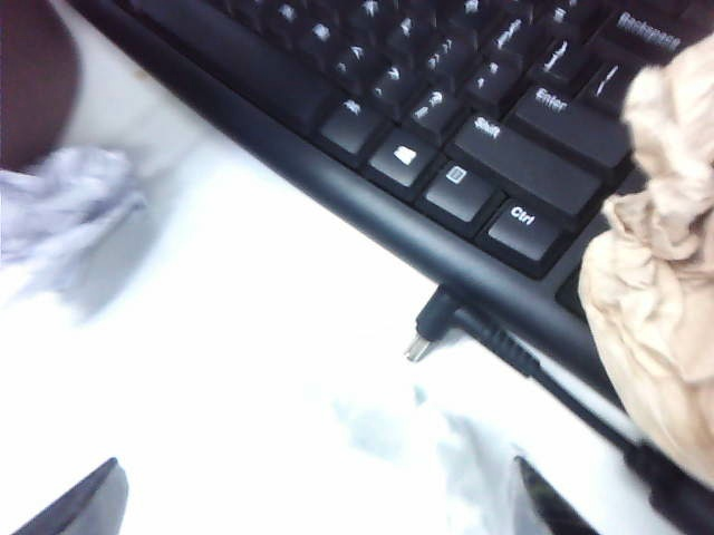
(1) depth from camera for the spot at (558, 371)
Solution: Around 6.1 inches.
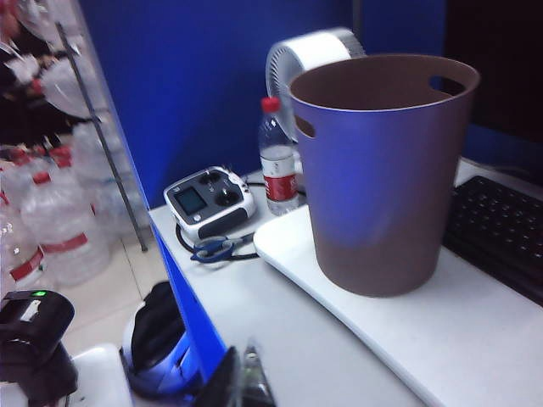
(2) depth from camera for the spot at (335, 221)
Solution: Around 17.6 inches.
